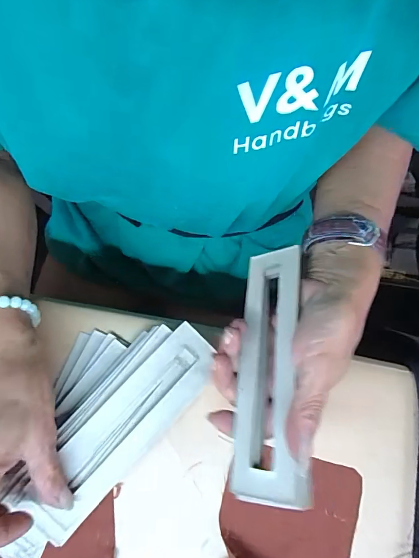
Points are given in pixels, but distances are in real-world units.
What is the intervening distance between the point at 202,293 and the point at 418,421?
9.18 inches

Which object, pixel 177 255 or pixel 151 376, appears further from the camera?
pixel 177 255

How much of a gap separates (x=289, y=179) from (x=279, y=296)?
0.268 feet

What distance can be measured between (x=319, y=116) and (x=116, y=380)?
0.222 meters

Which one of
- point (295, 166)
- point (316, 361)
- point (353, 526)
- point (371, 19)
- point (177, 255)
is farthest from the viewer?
point (177, 255)

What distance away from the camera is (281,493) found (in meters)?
0.203

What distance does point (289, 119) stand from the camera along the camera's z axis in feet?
0.637

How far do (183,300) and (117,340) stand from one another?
144 millimetres

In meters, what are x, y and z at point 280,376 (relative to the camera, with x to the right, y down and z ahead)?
(0.043, 0.060, 0.228)

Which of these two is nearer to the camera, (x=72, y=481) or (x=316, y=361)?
(x=316, y=361)

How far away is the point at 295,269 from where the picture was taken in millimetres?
255

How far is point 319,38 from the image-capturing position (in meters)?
0.160

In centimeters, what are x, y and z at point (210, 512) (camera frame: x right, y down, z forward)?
(0.1, 16.9, 27.1)

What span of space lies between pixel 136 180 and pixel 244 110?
0.102 m

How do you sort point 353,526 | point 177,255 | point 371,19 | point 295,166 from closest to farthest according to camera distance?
point 371,19, point 295,166, point 353,526, point 177,255

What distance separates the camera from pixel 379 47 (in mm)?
170

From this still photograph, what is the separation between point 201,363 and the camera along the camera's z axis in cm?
27.9

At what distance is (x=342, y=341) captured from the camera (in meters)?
0.216

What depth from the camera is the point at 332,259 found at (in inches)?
9.76

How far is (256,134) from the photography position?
19.4 centimetres

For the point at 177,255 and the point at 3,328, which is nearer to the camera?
the point at 3,328

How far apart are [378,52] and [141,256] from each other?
287 millimetres

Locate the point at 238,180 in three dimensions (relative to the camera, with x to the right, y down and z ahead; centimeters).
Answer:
(1.8, -6.1, 22.5)
